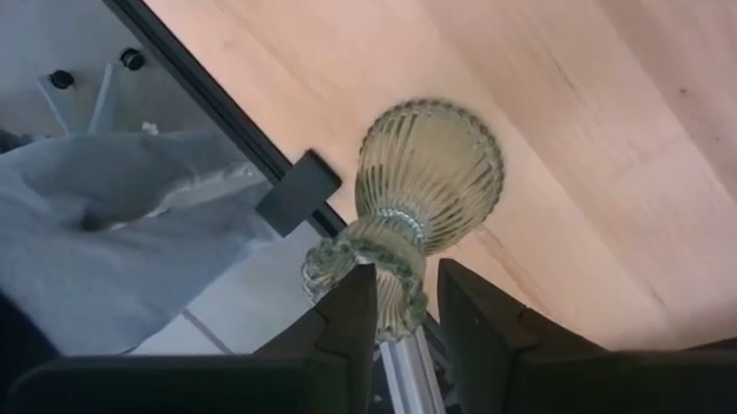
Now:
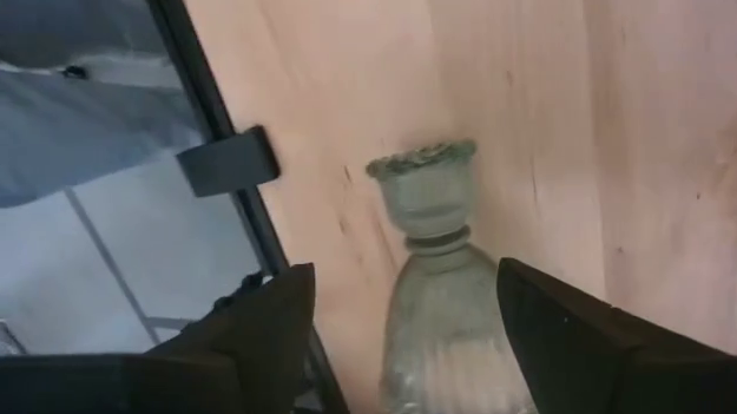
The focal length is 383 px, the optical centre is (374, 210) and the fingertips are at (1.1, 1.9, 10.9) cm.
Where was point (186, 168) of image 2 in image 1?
[265, 216]
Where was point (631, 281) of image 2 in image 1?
[712, 114]
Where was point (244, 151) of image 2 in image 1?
[307, 176]
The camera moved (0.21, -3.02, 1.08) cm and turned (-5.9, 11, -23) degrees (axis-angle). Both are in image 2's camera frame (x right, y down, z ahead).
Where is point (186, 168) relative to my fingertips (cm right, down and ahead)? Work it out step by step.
In image 1: (265, 216)
Lens distortion: small
With the camera's turn undone = (265, 216) rotated by (5.9, -11, 23) degrees = (196, 114)
Parallax in y = 114 − 168 = -54 px
Pixels from centre = 114 − 210 = -96 px
Depth = (focal length × move down − pixels from centre × move ahead) ÷ parallax = (383 × (-3.02) − (-96) × 1.08) ÷ (-54) = (-1156.66 − (-103.68)) ÷ (-54) = -1052.98 ÷ (-54) = 19.5 cm
Right of the camera = (x − centre x) × depth ÷ focal length = (186 − 374) × 19.5 ÷ 383 = -9.6 cm
Down from the camera = (y − centre y) × depth ÷ focal length = (168 − 210) × 19.5 ÷ 383 = -2.1 cm
Offset = (right, down, depth) − fingertips = (-9.6, -2.1, 19.5) − (1.1, 1.9, 10.9) = (-10.7, -4.0, 8.6) cm
Would closing now pinch that exact spot? no
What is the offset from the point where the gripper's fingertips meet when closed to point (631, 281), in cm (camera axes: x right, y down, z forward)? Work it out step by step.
In image 1: (712, 114)
Lens distortion: small
With the camera's turn undone = (712, 114) rotated by (5.9, -11, 23) degrees = (619, 199)
Parallax in y = 199 − 281 = -82 px
Pixels from centre = 199 − 210 = -11 px
Depth = (focal length × move down − pixels from centre × move ahead) ÷ parallax = (383 × (-3.02) − (-11) × 1.08) ÷ (-82) = (-1156.66 − (-11.88)) ÷ (-82) = -1144.78 ÷ (-82) = 14.0 cm
Right of the camera = (x − centre x) × depth ÷ focal length = (631 − 374) × 14.0 ÷ 383 = 9.4 cm
Down from the camera = (y − centre y) × depth ÷ focal length = (281 − 210) × 14.0 ÷ 383 = 2.6 cm
Offset = (right, down, depth) − fingertips = (9.4, 2.6, 14.0) − (1.1, 1.9, 10.9) = (8.3, 0.7, 3.1) cm
Would closing now pinch that exact spot? no
